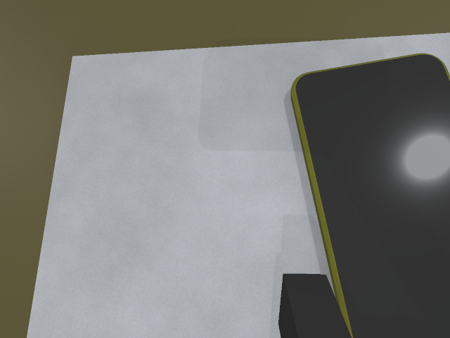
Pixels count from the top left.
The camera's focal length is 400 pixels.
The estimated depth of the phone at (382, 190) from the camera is 166mm.
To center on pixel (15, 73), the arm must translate left.
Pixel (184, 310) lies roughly 93mm from the fingertips.
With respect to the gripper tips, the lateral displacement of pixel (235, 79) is 46mm to the left.
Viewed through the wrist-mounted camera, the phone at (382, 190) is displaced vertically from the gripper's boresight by 3mm up.
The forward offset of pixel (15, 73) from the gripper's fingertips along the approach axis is 138mm.
